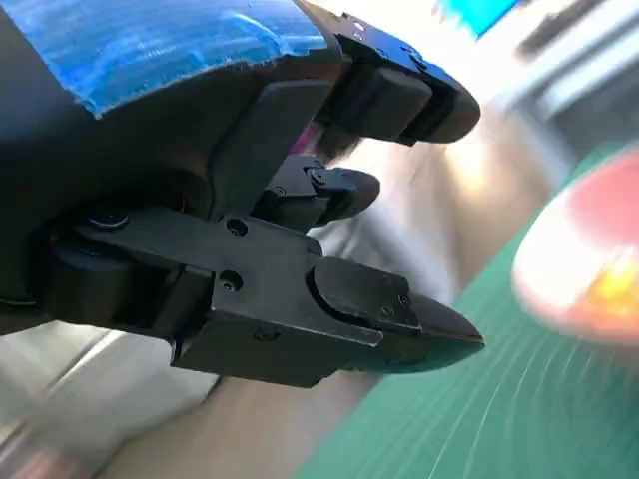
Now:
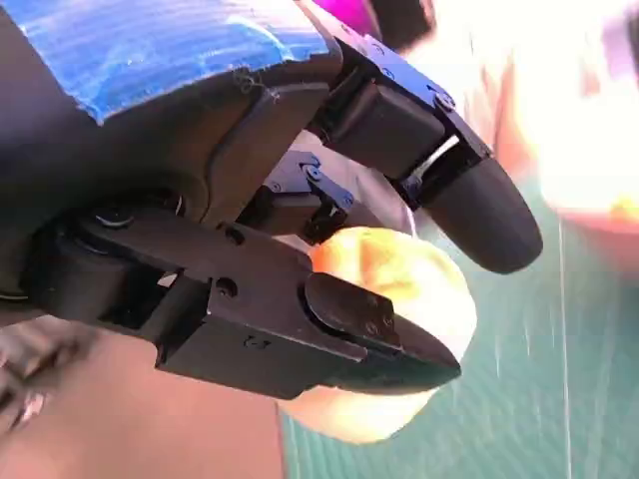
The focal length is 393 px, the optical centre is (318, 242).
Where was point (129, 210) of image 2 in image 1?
on the gripper
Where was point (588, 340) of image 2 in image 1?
[622, 446]
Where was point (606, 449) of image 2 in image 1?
out of view
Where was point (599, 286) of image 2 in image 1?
[605, 376]
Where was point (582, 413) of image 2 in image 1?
out of view
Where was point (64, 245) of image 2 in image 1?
on the gripper
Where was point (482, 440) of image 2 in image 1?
out of view
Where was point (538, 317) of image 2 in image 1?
[559, 424]
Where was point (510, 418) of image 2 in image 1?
out of view
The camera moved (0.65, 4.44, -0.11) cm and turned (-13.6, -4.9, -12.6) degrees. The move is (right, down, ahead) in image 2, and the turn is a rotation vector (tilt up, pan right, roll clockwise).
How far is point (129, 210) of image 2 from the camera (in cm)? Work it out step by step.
Same point in image 1: it moves with the camera, so can't triangulate
Depth by eye ≈ 6.3 cm
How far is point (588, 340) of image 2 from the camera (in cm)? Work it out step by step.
Same point in image 1: (622, 446)
Lens distortion: small
Corrected for the turn = (622, 446) rotated by (13.6, 4.9, 12.6) degrees = (601, 408)
Parallax in y = 408 - 340 = 68 px
Pixels from centre = 408 - 242 = 166 px
Depth = (focal length × move down - pixels from centre × move ahead) / parallax = (393 × 4.44 - 166 × (-0.11)) / 68 = (1744.92 - (-18.26)) / 68 = 1763.18 / 68 = 25.9 cm
